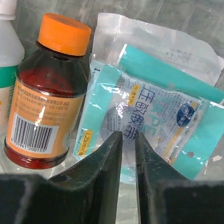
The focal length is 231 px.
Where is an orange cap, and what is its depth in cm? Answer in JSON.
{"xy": [64, 35], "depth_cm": 12.9}
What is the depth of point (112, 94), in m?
0.142
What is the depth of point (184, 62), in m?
0.175
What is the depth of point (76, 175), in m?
0.077
